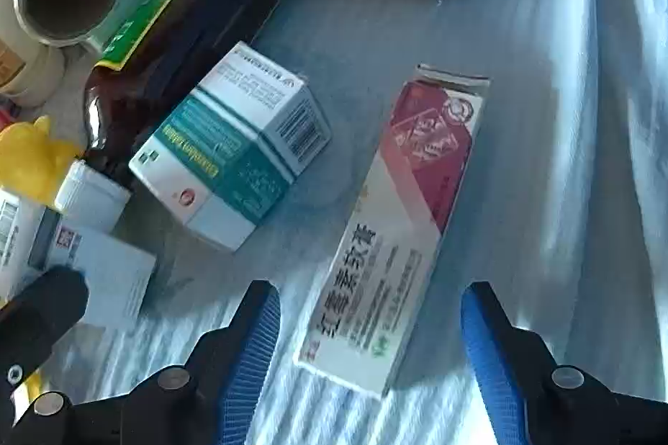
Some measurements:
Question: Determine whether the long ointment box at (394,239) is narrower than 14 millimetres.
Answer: nope

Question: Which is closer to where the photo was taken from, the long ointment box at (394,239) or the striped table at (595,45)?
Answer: the long ointment box

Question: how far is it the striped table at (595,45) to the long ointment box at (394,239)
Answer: 122 millimetres

